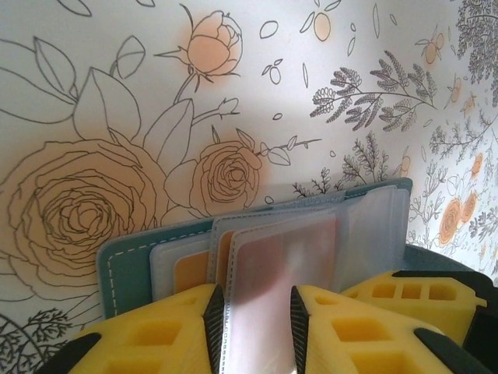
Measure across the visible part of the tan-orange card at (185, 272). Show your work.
Physical span ≈ 1.0 cm
Endpoints: (174, 272), (206, 272)
Span in pixels = 206 - 174 = 32 px
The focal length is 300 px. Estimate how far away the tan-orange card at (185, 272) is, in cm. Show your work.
Distance from the camera = focal length * physical span / span in pixels = 300 * 1.0 / 32 = 9.4 cm
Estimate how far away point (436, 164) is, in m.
0.20
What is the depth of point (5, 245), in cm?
6.6
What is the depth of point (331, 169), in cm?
13.1
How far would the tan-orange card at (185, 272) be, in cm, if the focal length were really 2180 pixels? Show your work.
Distance from the camera = focal length * physical span / span in pixels = 2180 * 1.0 / 32 = 68.1 cm
